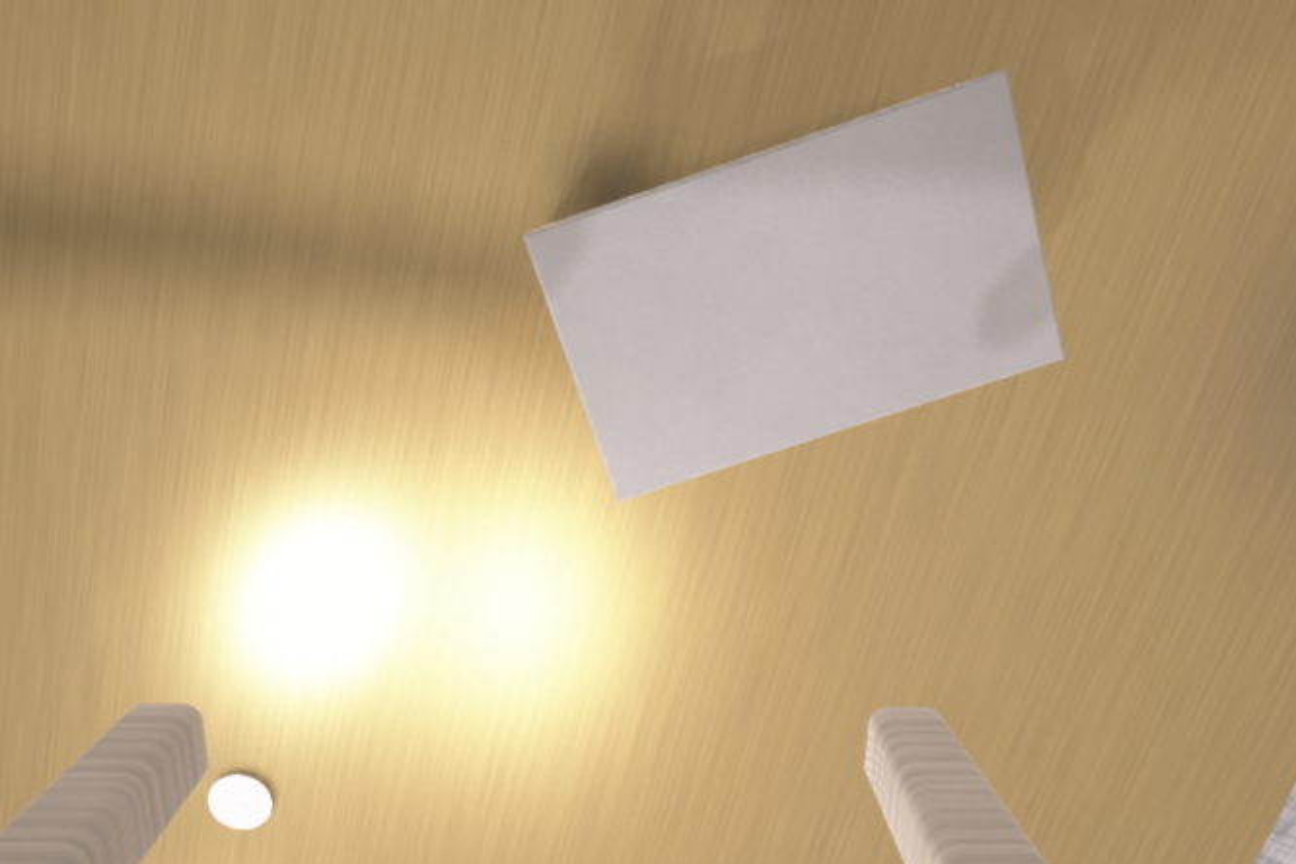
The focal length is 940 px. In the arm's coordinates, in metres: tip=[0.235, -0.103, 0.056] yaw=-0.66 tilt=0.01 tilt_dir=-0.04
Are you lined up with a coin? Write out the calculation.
Coin: pixel (240, 800)
Going straight down, the gripper lands at: (580, 450)
Offset right in the image ≈ -0.100 m
Offset up in the image ≈ -0.106 m
Image right, in the arm's axes = (cos(yaw), sin(yaw)) = (cos(-0.66), sin(-0.66)) = (0.790, -0.613)
Image up, in the arm's axes = (-sin(yaw), cos(yaw)) = (0.613, 0.790)
Move = offset right × image right + offset up × image up = -0.100 × (0.790, -0.613) + (-0.106) × (0.613, 0.790) = (-0.144, -0.022) m
Target = tip + move = (0.235, -0.103) + (-0.144, -0.022) = (0.091, -0.125) m
Length of the move = √((-0.144)² + (-0.022)²) = 0.146 m
Lined up (within 0.02 m)? 0.146 ≥ 0.02, so no
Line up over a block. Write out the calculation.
Block: pixel (802, 287)
Going straight down, the gripper lands at: (580, 450)
Offset right in the image ≈ 0.045 m
Offset up in the image ≈ 0.049 m
Image right, in the arm's axes = (cos(yaw), sin(yaw)) = (cos(-0.66), sin(-0.66)) = (0.790, -0.613)
Image up, in the arm's axes = (-sin(yaw), cos(yaw)) = (0.613, 0.790)
Move = offset right × image right + offset up × image up = 0.045 × (0.790, -0.613) + 0.049 × (0.613, 0.790) = (0.066, 0.011) m
Target = tip + move = (0.235, -0.103) + (0.066, 0.011) = (0.301, -0.092) m
Length of the move = √(0.066² + 0.011²) = 0.067 m
Lined up already (within 0.02 m)? 0.067 ≥ 0.02, so no
